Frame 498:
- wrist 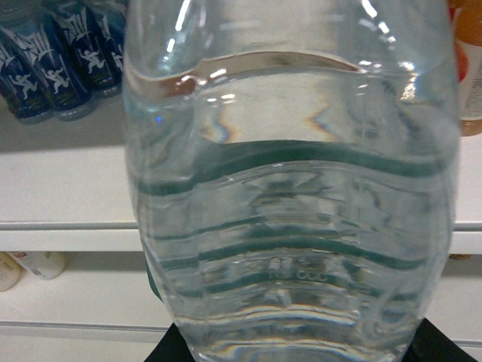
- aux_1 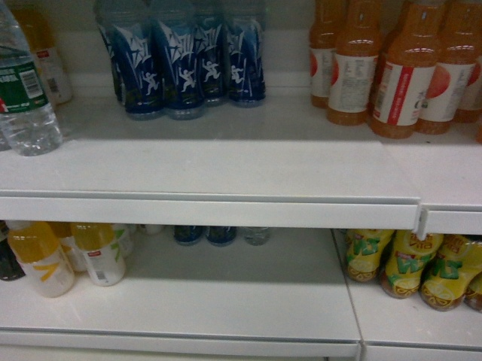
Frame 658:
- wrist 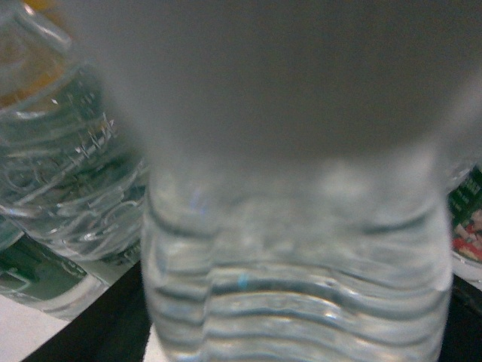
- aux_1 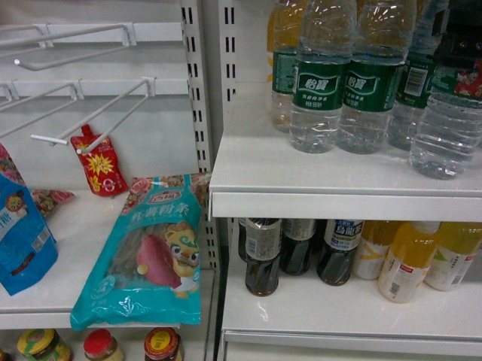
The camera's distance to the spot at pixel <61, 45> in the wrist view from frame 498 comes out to 19.6 inches.
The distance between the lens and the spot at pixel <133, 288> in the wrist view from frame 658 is 3.0 inches.
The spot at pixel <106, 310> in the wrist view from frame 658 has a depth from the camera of 2.8 inches.
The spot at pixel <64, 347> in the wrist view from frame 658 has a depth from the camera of 2.5 inches.
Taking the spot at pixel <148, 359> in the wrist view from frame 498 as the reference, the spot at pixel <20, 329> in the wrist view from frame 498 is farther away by 22.4 inches.
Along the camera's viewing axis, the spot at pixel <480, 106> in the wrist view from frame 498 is 13.6 inches out.
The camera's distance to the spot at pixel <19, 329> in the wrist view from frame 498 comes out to 25.2 inches.
